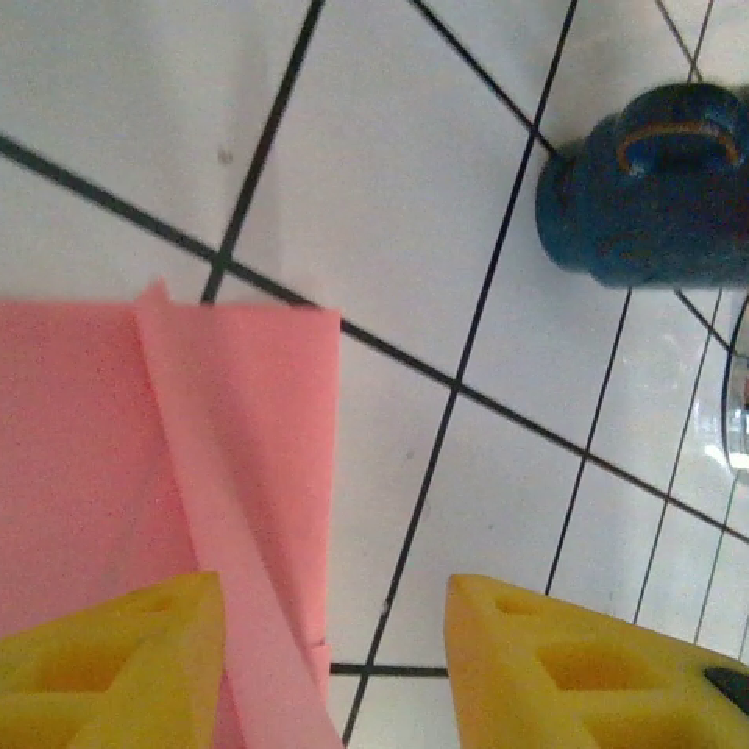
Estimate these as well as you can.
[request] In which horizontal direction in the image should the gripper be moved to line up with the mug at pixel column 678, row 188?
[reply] Right.
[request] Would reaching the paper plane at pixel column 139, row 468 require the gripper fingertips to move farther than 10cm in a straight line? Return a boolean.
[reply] False
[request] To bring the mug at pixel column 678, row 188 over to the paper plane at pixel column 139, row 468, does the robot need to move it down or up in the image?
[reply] Down.
